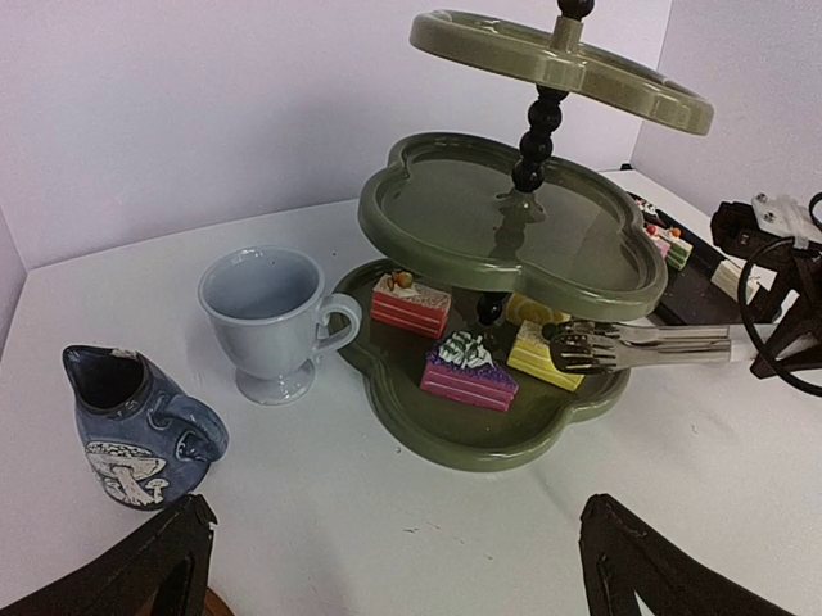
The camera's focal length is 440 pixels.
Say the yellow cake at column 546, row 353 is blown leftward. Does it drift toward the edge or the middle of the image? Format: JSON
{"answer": "the middle"}
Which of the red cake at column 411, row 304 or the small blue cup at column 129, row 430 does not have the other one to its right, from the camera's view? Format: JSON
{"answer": "the red cake"}
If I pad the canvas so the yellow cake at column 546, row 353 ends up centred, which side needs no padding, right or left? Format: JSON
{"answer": "left"}
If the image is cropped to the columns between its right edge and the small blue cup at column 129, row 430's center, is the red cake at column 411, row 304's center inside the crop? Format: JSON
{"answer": "yes"}
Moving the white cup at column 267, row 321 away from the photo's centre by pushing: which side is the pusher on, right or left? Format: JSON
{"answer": "right"}
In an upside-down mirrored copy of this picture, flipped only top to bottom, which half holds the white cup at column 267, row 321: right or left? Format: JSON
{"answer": "left"}
